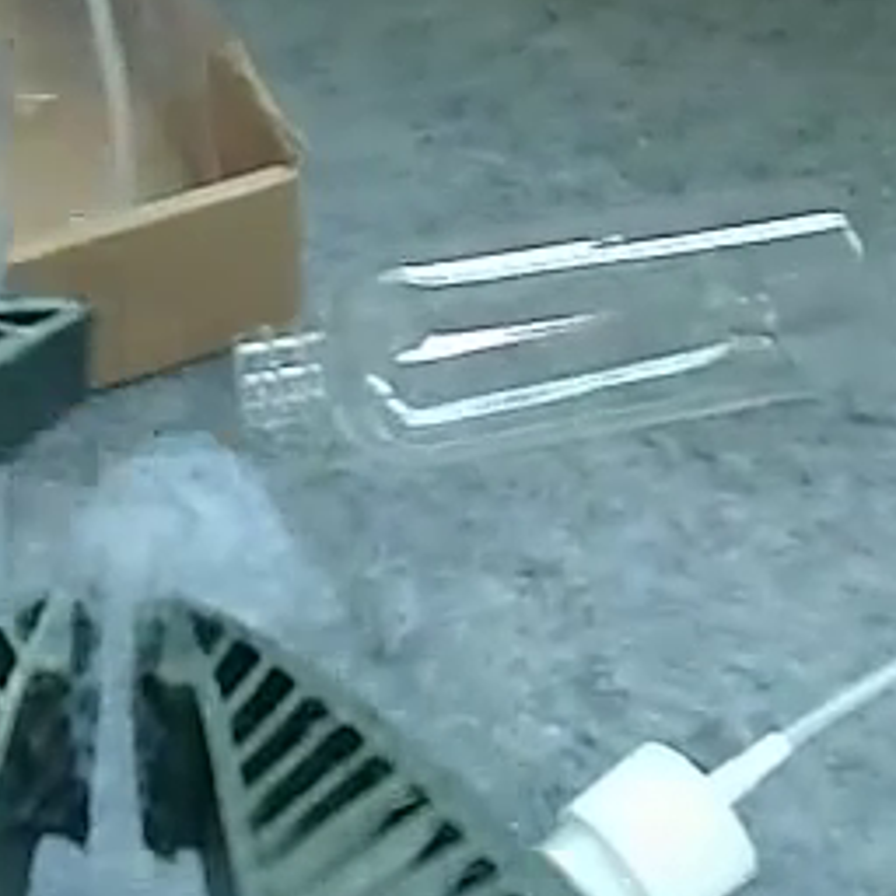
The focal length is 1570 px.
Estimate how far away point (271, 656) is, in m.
0.116
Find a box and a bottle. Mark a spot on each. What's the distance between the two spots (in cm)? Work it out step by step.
Box: at (187, 274), depth: about 29.8 cm
Bottle: at (659, 316), depth: about 31.7 cm
Difference across the image: about 9.5 cm
Depth difference = 31.7 - 29.8 = 1.9 cm
Straight-line distance = sqrt(difference across the image^2 + depth difference^2) = sqrt(9.5^2 + 1.9^2) = 9.7 cm
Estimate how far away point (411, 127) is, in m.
0.371
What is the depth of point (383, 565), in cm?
27.7
